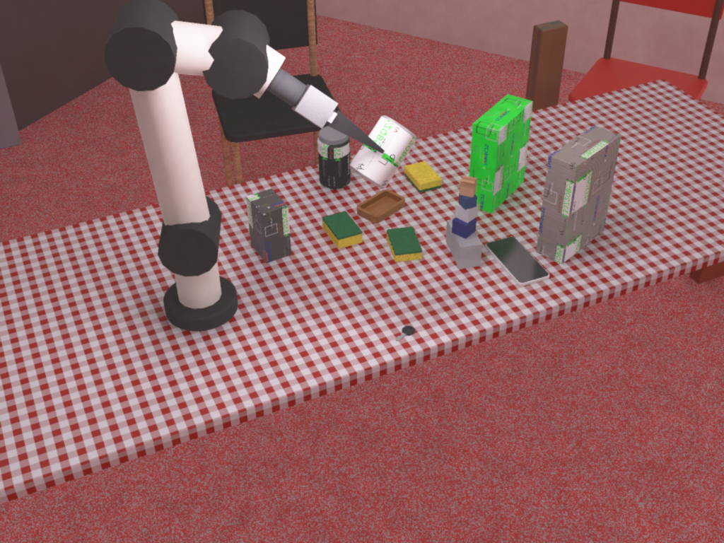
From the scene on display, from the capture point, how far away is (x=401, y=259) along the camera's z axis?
6.261 feet

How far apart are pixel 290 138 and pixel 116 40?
9.184 feet

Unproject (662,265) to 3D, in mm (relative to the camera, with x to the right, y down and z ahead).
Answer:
(618, -12, 1894)

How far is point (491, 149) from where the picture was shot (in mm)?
1956

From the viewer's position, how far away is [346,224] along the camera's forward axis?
6.461 ft

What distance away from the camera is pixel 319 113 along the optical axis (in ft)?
5.06

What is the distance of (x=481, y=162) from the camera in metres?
1.99

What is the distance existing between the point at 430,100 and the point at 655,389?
6.720 ft

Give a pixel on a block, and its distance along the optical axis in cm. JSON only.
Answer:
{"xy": [467, 201], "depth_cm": 183.0}

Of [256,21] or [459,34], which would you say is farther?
[459,34]

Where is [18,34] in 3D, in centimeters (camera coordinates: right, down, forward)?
(-152.5, -105.1, 408.6)

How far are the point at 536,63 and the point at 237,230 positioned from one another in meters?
1.95

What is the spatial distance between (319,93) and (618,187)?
35.17 inches

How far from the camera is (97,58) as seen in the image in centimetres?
455.7

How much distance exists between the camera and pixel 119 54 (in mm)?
1407

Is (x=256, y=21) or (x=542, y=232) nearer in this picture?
(x=256, y=21)

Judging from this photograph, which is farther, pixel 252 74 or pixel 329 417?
pixel 329 417

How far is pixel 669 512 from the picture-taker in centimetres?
253.5
